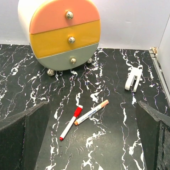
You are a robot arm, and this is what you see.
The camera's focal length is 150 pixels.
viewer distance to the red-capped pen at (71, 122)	420mm
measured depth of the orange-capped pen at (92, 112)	442mm
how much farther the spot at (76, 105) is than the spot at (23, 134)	369mm
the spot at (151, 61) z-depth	614mm
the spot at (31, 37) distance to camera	428mm
